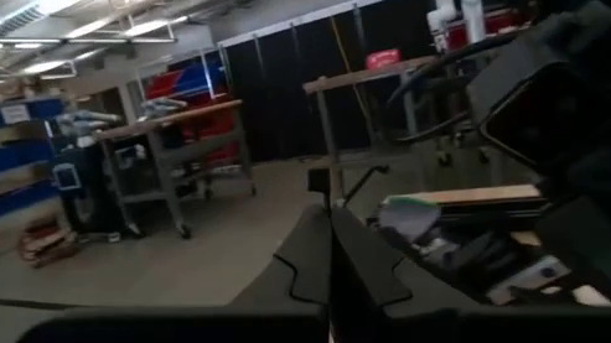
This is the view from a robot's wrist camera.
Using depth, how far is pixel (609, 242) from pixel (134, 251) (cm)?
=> Estimated: 330.9 centimetres.
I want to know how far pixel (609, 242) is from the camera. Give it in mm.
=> It's roughly 151 millimetres from the lens.
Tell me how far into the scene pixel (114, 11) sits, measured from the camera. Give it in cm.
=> Pixel (114, 11) sits about 465.5 centimetres away.
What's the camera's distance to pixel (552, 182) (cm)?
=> 18.1 centimetres or so.
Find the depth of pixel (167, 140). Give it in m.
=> Somewhere near 3.500 metres.
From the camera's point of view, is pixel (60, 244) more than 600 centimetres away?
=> no
